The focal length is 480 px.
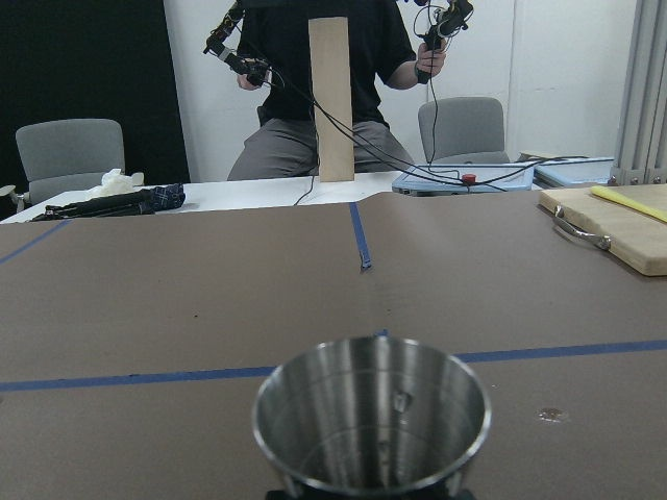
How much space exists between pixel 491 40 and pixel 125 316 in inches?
96.90

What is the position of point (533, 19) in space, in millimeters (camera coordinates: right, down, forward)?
(972, -1142, 2360)

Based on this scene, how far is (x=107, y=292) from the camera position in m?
0.449

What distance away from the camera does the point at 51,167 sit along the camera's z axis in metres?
2.196

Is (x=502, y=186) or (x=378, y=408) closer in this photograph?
(x=378, y=408)

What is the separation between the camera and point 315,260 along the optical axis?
0.491 metres

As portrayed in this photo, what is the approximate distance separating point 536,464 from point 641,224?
1.135 feet

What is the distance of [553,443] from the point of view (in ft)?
0.794

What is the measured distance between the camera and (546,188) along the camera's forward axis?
1.076 meters

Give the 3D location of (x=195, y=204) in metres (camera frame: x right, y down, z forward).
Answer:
(-0.330, -0.114, 1.152)

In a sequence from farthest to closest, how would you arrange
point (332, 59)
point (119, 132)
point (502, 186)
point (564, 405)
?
point (119, 132) → point (332, 59) → point (502, 186) → point (564, 405)

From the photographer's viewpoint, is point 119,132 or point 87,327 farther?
point 119,132

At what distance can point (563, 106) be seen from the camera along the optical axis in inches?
98.99

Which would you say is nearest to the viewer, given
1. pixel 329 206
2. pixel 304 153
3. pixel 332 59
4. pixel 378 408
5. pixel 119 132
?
pixel 378 408

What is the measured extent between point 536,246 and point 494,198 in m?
0.185

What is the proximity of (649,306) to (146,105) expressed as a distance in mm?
2334

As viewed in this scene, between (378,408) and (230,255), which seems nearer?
(378,408)

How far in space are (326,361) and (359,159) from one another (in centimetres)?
142.6

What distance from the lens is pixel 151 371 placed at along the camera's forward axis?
324mm

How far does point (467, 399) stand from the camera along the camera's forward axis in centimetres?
10.5

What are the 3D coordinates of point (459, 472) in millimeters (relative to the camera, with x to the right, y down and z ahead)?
(24, 42, 93)

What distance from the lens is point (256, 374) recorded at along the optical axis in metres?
0.313

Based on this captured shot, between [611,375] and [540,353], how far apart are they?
4.2cm
